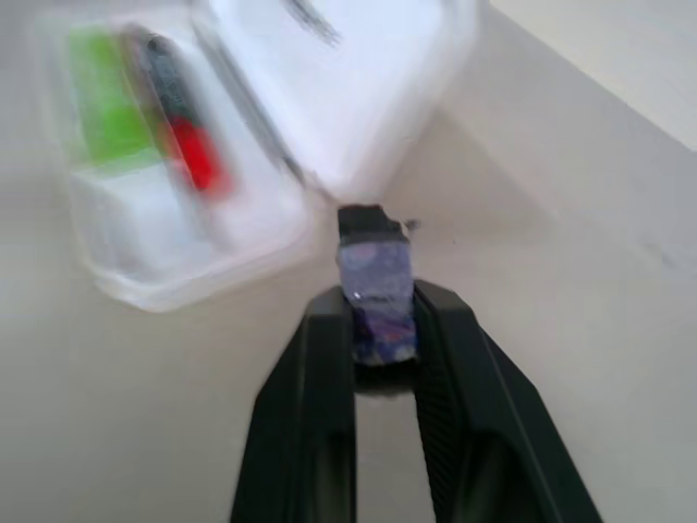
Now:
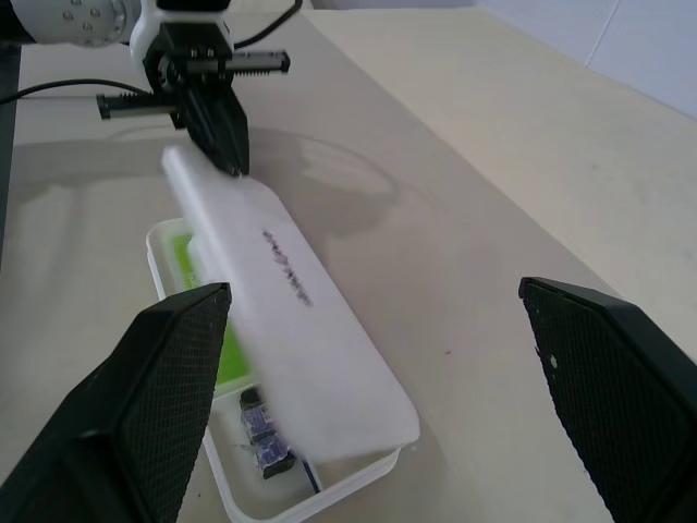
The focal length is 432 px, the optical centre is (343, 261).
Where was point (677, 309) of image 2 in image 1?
[660, 105]
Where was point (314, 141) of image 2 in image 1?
out of view
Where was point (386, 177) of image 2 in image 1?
out of view
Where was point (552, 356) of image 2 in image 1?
on the gripper
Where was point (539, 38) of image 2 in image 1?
out of view
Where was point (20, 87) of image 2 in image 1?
out of view
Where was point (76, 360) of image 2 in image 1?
out of view
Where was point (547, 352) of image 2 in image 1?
on the gripper
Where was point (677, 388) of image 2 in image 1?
on the gripper
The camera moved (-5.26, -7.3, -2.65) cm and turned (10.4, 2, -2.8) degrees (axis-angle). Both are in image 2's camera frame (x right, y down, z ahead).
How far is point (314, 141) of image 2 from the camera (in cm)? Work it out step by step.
In image 1: out of view, so can't triangulate
Depth ≈ 40.9 cm
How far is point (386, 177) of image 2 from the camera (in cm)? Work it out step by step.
In image 1: out of view, so can't triangulate
Depth ≈ 38.4 cm
